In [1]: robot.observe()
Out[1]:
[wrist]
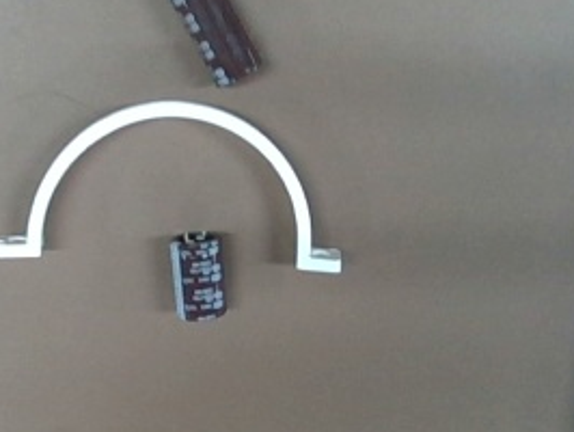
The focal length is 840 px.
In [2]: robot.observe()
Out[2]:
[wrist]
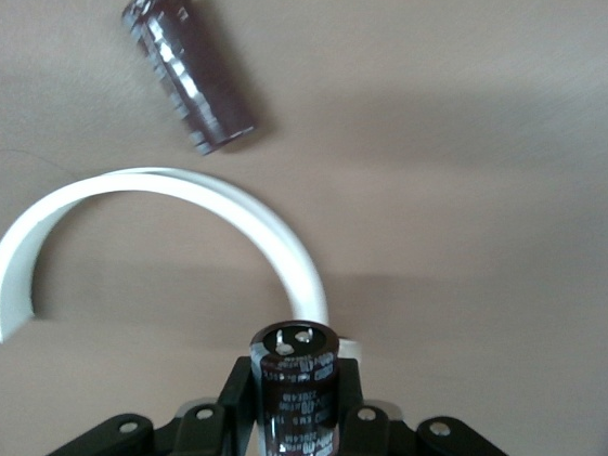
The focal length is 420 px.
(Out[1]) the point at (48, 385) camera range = 50 centimetres
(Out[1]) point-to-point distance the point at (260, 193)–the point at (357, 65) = 9 centimetres
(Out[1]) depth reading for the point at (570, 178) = 52 centimetres
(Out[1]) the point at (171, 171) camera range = 49 centimetres
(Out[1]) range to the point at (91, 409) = 51 centimetres
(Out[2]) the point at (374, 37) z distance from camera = 18 centimetres
